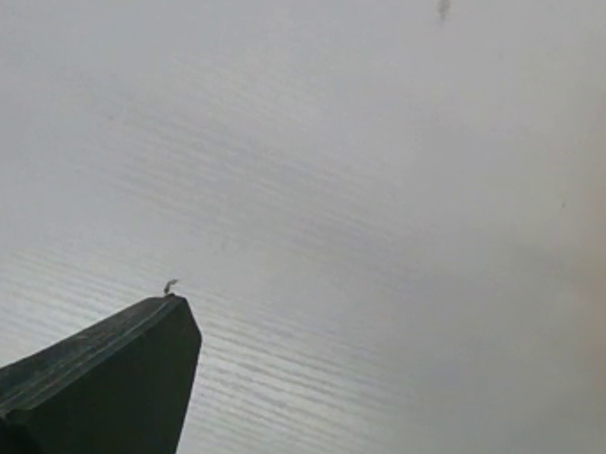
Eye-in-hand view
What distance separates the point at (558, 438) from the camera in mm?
around 350 mm

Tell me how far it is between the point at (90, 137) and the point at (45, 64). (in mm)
around 40 mm

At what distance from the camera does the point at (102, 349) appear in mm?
around 117 mm

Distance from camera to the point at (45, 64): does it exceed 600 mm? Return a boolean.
false

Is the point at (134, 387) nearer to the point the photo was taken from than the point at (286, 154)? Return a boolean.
true

